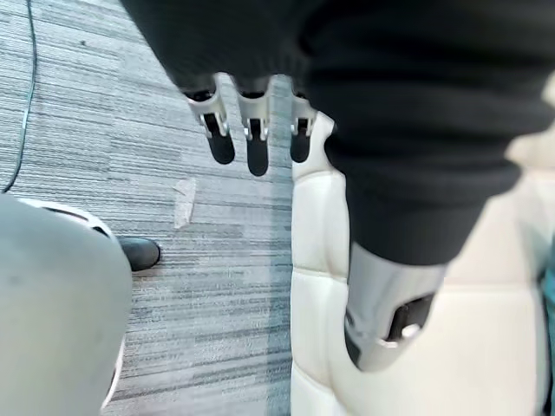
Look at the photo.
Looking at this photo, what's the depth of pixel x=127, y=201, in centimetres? Roughly 55.9 cm from the viewpoint.
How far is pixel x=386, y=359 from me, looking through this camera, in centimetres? Roughly 8.5 cm from the viewpoint.
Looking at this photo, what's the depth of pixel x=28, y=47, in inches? Roughly 21.0 in from the viewpoint.
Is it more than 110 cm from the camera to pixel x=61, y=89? no
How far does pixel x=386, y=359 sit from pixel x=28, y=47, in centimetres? My estimate is 81.9 cm.
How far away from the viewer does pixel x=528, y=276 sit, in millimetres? 364 mm, roughly.
